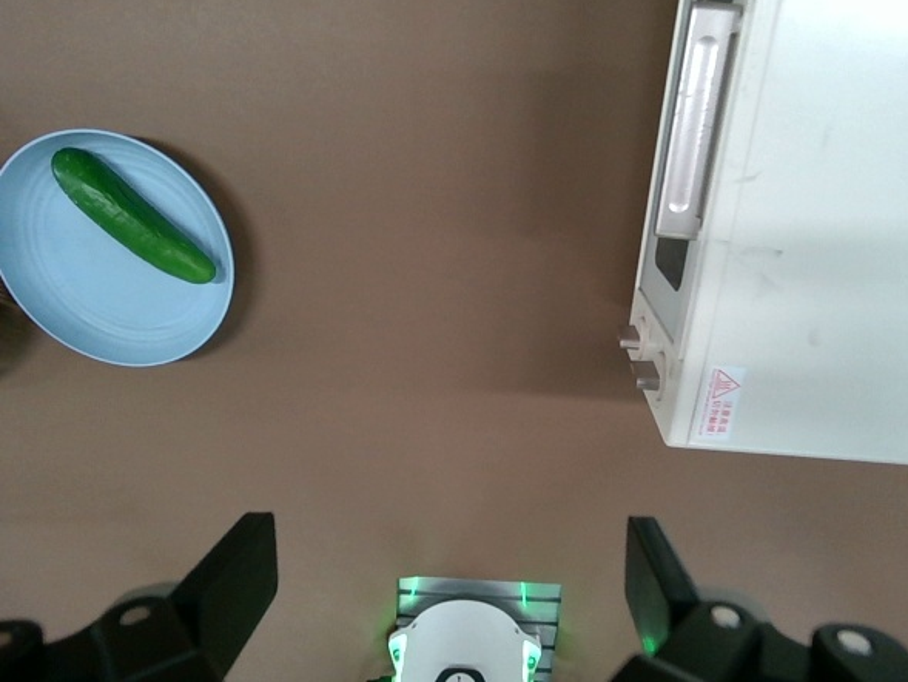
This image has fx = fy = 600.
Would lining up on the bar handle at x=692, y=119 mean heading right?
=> Yes.
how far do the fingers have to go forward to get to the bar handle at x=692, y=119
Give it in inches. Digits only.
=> 8
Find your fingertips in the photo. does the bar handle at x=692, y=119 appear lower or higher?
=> Higher.
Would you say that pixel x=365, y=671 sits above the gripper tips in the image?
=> No.
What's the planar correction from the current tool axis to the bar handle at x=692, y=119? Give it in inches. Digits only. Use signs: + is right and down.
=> 5, -6
